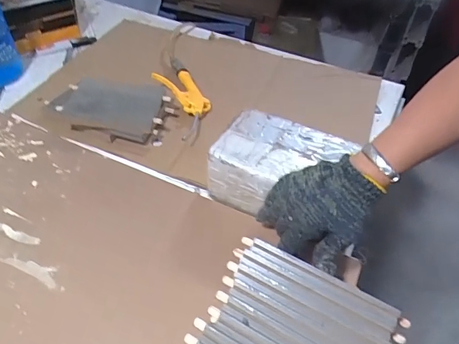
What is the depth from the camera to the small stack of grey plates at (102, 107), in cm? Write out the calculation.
Opposite edges: (47, 105), (165, 116)
Physical size across the view ≈ 20.8 cm
Size in pixels = √((165 − 47)² + (116 − 105)²) = 119 px
Focal length ≈ 400 px
Depth = focal length × physical size ÷ size in pixels = 400 × 20.8 ÷ 119 = 69.9 cm
